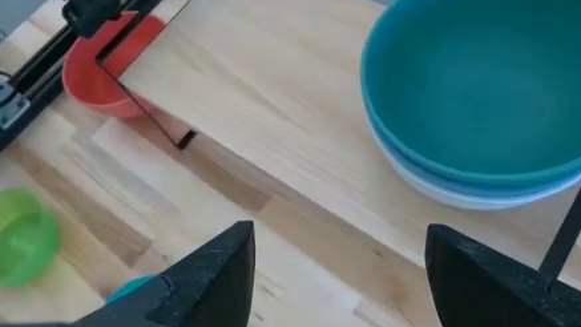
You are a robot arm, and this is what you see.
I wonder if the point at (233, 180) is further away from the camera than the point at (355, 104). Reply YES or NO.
YES.
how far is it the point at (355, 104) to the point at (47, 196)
43.9 centimeters.
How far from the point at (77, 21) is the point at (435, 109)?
36.4 centimeters.
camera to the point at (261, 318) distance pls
45.1 centimeters.
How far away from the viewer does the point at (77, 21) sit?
44.3 centimeters.
